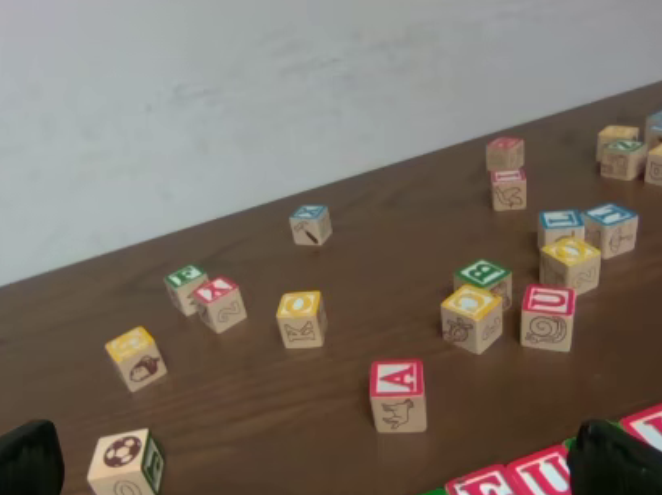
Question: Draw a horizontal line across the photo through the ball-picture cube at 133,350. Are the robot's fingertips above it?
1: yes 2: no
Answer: 2

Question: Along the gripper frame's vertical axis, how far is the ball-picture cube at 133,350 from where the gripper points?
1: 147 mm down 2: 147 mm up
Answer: 1

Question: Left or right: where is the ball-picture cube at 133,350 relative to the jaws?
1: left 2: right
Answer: 1

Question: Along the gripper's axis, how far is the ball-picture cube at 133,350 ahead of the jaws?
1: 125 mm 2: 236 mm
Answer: 2

